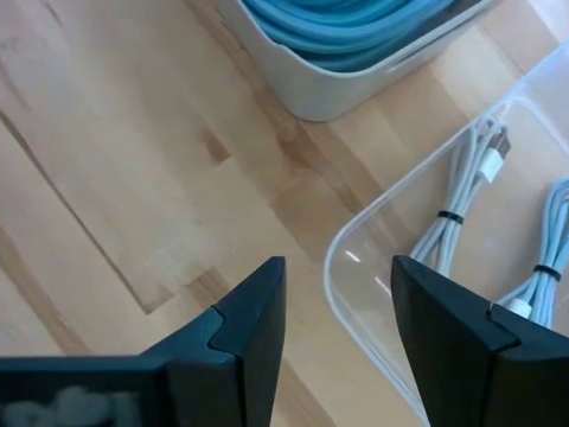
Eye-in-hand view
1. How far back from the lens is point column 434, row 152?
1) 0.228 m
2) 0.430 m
1
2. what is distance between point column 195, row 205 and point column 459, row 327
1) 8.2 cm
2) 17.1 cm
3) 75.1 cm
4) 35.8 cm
2
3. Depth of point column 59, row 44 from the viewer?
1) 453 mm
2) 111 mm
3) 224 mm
3
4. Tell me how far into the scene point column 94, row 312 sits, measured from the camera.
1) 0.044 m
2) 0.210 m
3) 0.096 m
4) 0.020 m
2
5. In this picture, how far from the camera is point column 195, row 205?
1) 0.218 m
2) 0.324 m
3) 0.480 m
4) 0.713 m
1
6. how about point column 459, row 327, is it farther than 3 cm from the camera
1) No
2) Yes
2
